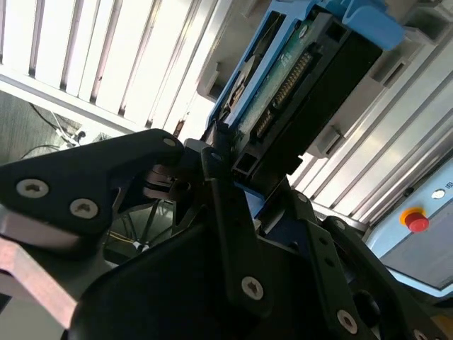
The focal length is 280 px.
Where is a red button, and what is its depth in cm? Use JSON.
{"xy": [417, 223], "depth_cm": 41.0}
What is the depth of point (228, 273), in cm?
6.6
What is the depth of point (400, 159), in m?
0.417
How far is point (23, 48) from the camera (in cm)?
34.5
